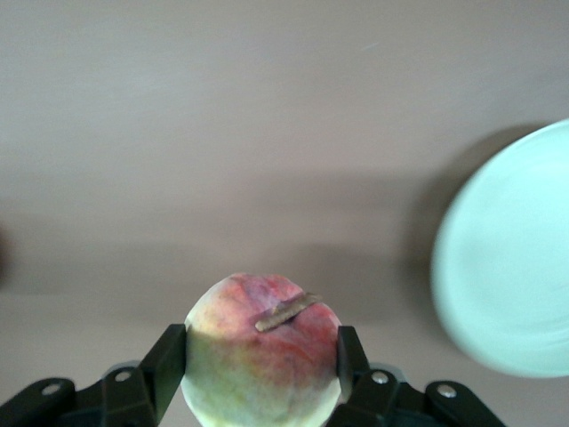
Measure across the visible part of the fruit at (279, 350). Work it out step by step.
Real size ≈ 6.2 cm
Opposite edges: (188, 350), (335, 350)
Size in the image = 335 - 188 = 147 px
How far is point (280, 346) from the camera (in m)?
0.14
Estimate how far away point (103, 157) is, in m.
0.29
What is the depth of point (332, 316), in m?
0.16
